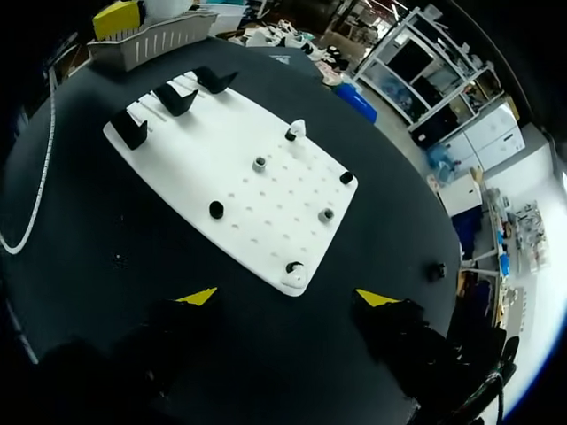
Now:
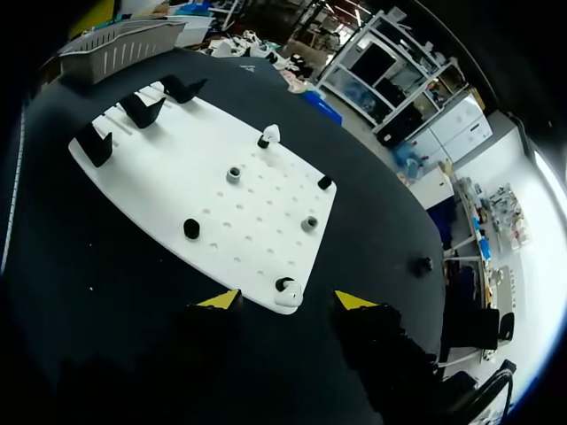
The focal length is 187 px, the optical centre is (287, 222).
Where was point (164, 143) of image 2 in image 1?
[196, 131]
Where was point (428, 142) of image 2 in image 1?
[461, 146]
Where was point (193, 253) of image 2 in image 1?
[216, 232]
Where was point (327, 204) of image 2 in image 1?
[346, 199]
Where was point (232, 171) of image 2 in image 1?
[258, 160]
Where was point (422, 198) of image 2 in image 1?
[448, 204]
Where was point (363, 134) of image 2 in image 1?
[397, 131]
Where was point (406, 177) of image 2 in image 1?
[436, 180]
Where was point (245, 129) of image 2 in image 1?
[274, 121]
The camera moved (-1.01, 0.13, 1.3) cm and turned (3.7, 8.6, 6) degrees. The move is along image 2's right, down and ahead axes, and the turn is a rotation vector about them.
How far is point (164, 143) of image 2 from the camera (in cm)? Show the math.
In image 1: (196, 131)
Lens distortion: too large to triangulate
Depth by eye: about 13.8 cm
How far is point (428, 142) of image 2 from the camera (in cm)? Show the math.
In image 1: (461, 146)
Lens distortion: too large to triangulate
Depth by eye: about 212.1 cm
